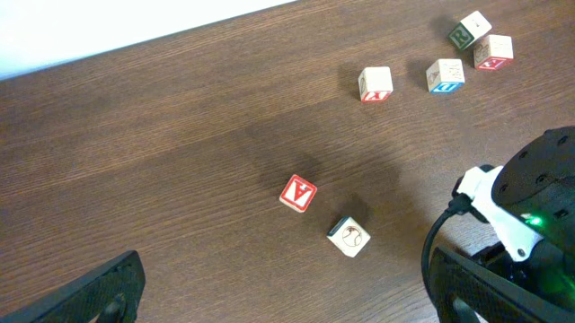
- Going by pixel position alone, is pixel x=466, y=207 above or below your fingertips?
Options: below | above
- above
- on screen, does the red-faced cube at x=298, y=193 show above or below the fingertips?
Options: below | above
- above
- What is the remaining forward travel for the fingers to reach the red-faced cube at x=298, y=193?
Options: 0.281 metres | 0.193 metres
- 0.193 metres
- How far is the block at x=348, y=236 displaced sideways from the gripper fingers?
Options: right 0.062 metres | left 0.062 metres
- right 0.062 metres
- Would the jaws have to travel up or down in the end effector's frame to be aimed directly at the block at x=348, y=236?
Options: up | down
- down
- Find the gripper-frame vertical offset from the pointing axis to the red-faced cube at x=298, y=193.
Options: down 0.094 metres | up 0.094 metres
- down 0.094 metres
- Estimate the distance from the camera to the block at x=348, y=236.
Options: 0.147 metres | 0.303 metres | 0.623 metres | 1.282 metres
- 0.303 metres
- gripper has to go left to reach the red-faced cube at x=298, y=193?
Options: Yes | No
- No
